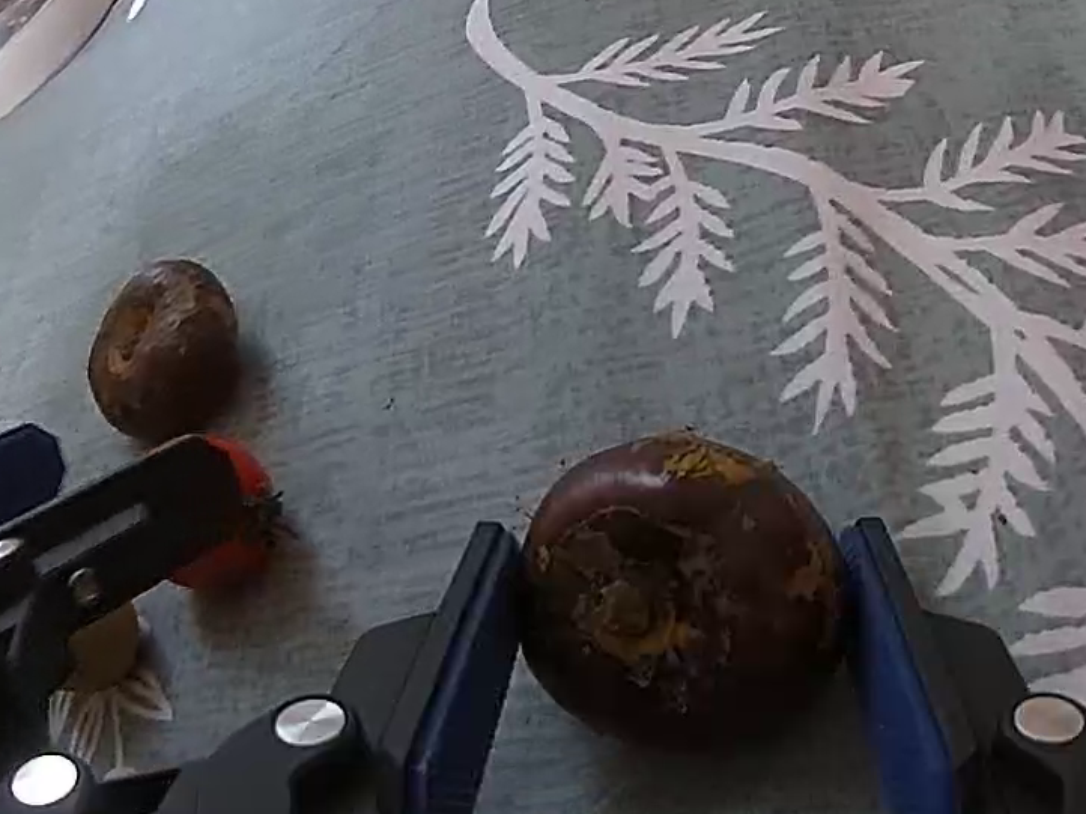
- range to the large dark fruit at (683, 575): 10.7 centimeters
